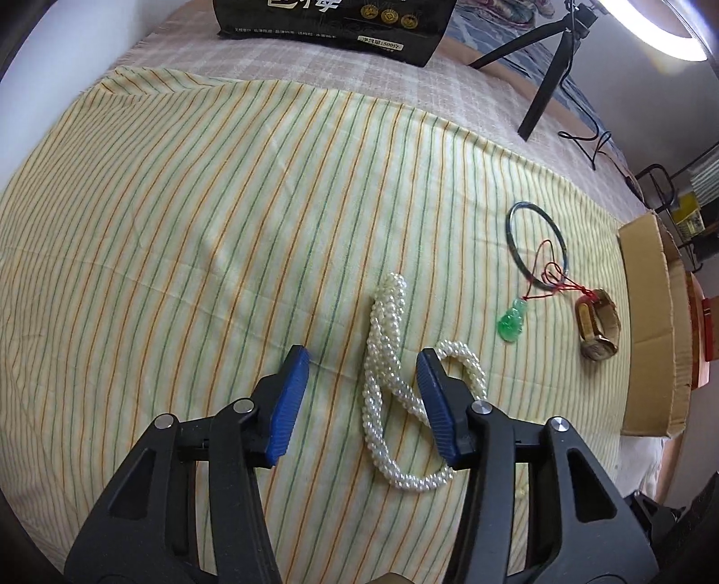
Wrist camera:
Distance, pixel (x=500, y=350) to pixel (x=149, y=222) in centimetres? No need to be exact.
~21 centimeters
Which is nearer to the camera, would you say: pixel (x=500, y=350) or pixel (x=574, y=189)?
pixel (x=500, y=350)
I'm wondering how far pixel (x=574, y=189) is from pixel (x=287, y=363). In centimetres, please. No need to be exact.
~30 centimeters
